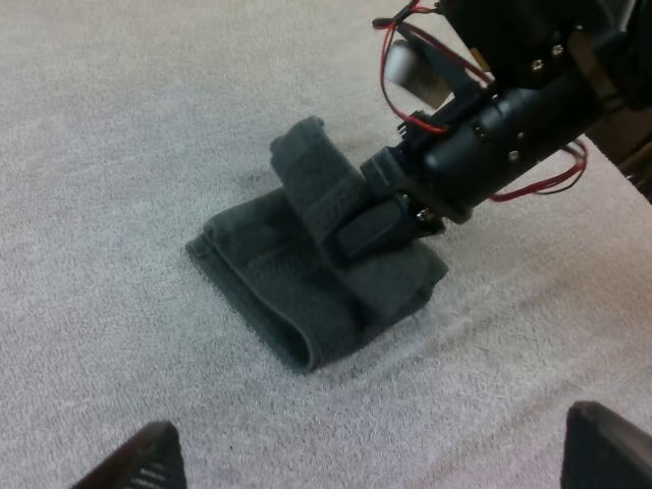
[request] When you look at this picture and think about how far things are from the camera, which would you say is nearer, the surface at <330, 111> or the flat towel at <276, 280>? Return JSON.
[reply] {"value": "flat towel at <276, 280>"}
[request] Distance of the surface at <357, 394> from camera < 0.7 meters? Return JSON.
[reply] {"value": true}
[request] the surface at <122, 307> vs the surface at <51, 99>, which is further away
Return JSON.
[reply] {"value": "surface at <51, 99>"}
